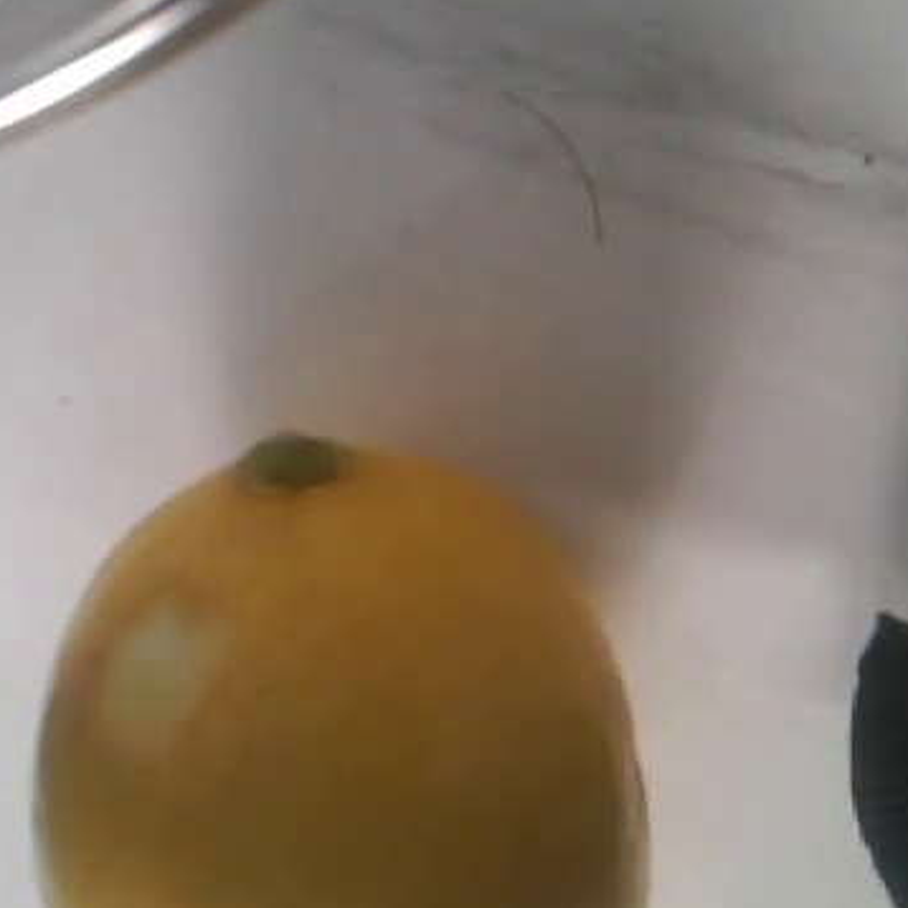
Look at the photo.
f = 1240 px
**Question:** what sideways move puts the gripper in line with the lemon in centimeters?
**Answer:** left 0.4

**Question:** Work out how far the lemon is from the camera's viewpoint. Give it in centimeters. Just the number.
**Answer:** 9.7

